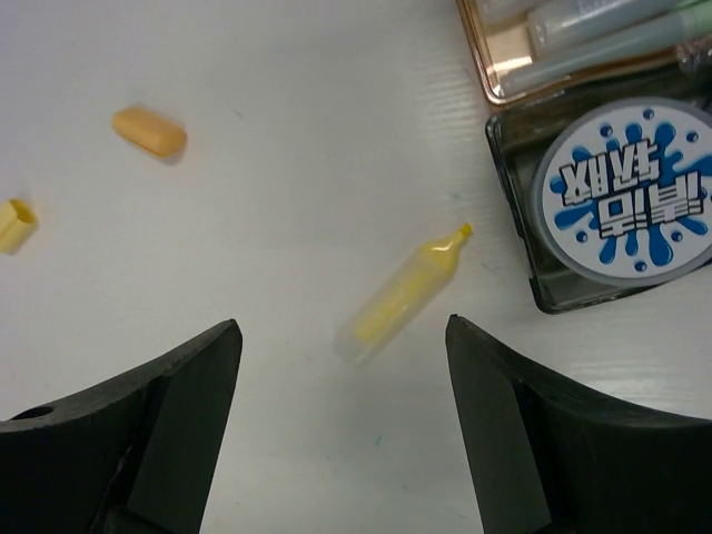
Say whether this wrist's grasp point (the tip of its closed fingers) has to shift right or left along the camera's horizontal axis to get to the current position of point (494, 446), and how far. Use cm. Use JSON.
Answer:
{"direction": "right", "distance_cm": 3.6}

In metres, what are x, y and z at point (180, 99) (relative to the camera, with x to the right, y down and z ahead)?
(-0.113, -0.109, 0.278)

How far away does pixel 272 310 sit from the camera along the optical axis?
0.900ft

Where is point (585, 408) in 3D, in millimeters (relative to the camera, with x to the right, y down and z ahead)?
(38, 23, 72)

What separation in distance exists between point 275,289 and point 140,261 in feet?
0.340

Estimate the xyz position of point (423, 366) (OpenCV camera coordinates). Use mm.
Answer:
(37, 55, 250)

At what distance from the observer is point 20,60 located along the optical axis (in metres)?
0.312

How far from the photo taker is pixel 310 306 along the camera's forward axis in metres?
0.266

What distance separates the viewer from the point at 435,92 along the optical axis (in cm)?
23.3

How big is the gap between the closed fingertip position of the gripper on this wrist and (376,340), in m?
0.110

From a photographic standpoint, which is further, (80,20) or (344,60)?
(80,20)

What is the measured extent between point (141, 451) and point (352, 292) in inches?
7.13

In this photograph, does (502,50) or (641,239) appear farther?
(502,50)

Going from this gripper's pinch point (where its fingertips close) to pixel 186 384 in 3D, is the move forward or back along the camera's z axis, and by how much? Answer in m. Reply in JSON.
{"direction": "back", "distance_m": 0.046}

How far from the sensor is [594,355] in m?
0.224

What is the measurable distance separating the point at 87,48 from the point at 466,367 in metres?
0.327

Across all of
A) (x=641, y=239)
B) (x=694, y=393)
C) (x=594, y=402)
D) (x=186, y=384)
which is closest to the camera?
(x=594, y=402)

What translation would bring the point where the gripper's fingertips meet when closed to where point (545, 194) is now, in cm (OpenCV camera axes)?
(7.3, -4.7, 0.8)

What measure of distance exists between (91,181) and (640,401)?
0.364 m

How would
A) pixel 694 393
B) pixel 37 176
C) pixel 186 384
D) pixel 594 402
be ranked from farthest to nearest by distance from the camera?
pixel 37 176
pixel 694 393
pixel 186 384
pixel 594 402

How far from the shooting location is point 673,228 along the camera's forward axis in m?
0.146

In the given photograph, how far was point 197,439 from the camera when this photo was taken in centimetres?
10.9

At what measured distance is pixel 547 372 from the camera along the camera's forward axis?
0.095m

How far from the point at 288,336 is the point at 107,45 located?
22.8cm

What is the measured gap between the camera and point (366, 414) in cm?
26.3

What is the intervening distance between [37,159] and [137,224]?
100 millimetres
